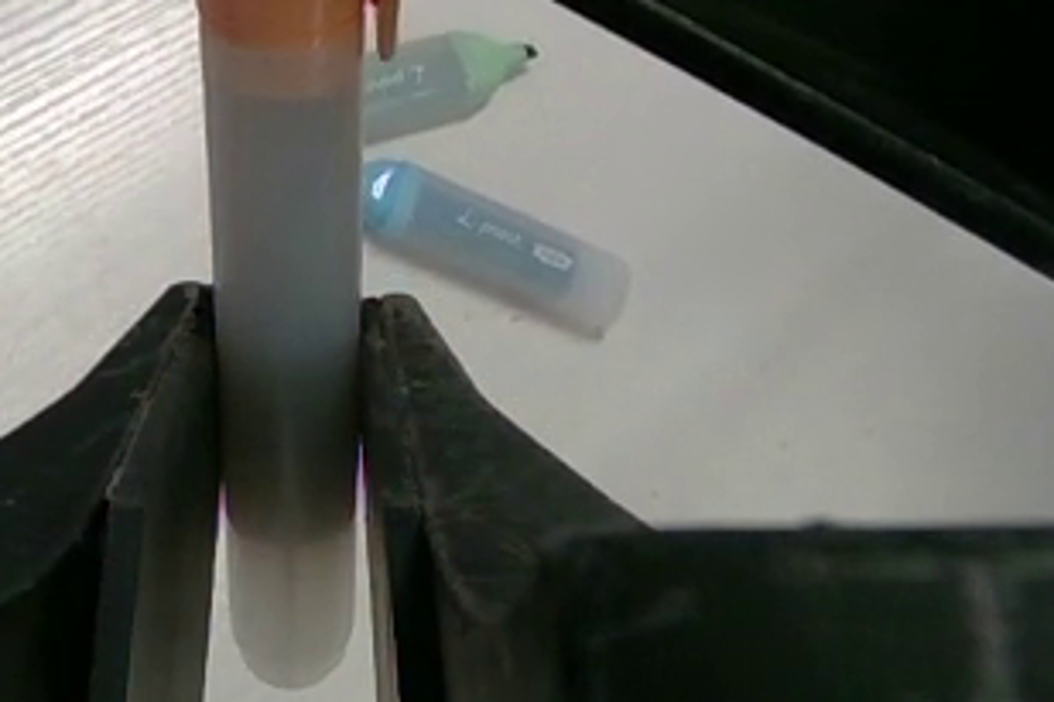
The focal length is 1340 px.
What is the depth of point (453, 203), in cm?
39.3
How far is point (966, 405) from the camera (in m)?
0.451
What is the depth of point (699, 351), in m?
0.422
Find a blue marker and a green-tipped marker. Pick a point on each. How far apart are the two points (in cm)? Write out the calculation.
Blue marker: at (439, 224), depth ~ 39.1 cm
Green-tipped marker: at (439, 80), depth ~ 40.6 cm
Offset in the image plane ~ 4.3 cm
Depth offset = 40.6 - 39.1 = 1.5 cm
Distance = sqrt(offset in the image plane**2 + depth offset**2) = sqrt(4.3**2 + 1.5**2) = 4.6 cm
